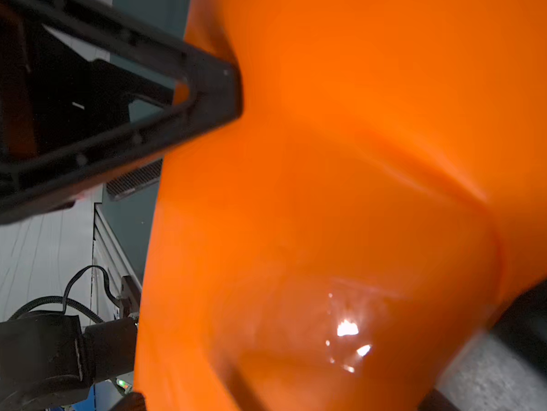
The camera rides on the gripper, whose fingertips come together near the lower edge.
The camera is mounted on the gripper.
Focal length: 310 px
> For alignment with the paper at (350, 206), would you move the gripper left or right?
Right
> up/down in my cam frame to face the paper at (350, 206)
Up
